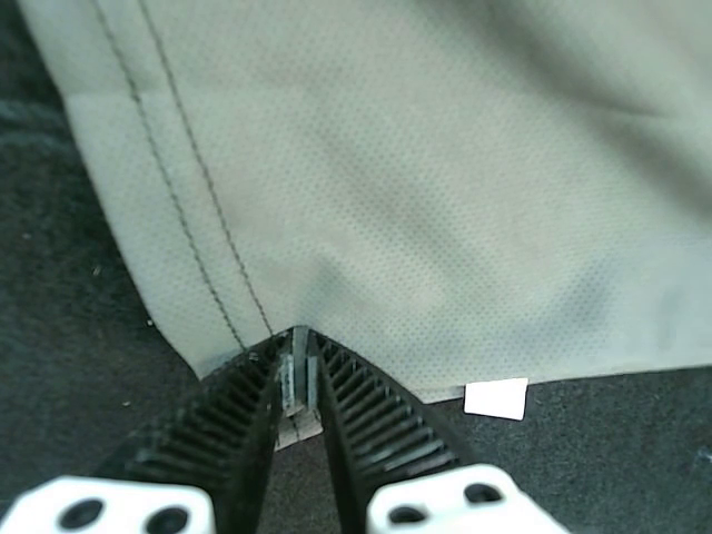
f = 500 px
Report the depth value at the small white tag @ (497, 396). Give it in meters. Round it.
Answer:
0.17
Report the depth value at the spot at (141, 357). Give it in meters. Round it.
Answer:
0.14
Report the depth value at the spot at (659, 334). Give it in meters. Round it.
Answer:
0.16
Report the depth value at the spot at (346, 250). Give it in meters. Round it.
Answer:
0.14
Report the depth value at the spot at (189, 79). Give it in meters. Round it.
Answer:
0.13
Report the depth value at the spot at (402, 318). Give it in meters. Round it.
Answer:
0.15
